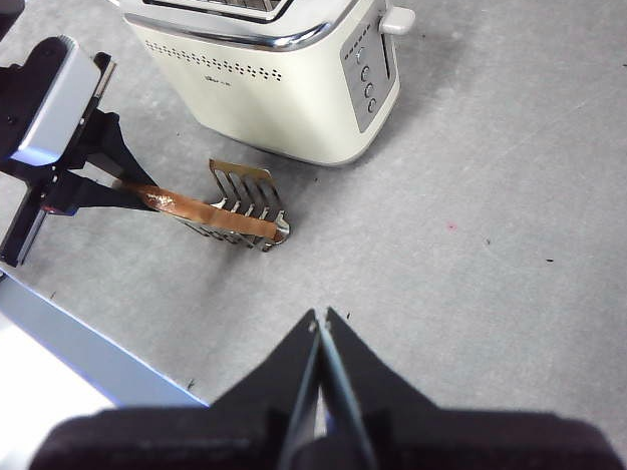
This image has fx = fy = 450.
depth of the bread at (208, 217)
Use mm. 374 millimetres
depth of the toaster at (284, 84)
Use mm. 390 millimetres
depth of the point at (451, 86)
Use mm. 512 millimetres
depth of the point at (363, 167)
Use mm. 493 millimetres
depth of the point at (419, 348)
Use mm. 388 millimetres
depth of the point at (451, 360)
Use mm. 377 millimetres
